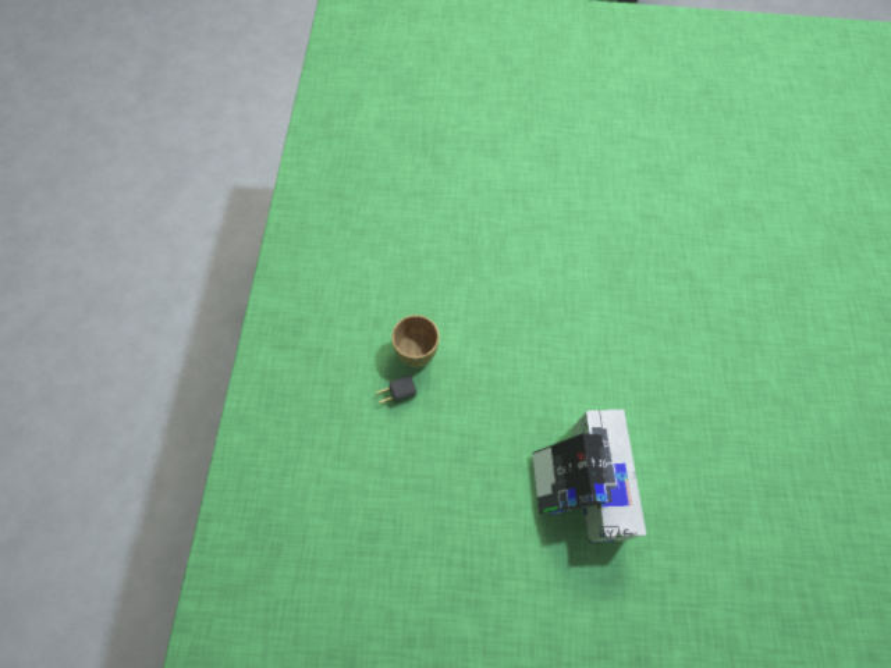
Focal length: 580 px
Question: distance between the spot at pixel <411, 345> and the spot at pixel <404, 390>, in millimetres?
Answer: 67

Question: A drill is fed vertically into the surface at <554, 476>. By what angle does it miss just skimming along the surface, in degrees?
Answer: 25

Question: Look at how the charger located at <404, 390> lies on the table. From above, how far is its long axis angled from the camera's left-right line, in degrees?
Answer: 21

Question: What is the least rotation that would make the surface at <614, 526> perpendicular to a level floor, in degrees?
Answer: 90

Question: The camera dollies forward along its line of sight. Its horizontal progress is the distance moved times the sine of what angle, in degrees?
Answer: 25

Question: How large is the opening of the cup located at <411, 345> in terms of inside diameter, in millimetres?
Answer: 54

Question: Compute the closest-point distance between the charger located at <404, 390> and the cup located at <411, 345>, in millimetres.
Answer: 13

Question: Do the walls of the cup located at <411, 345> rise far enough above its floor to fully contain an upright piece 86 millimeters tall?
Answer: No.

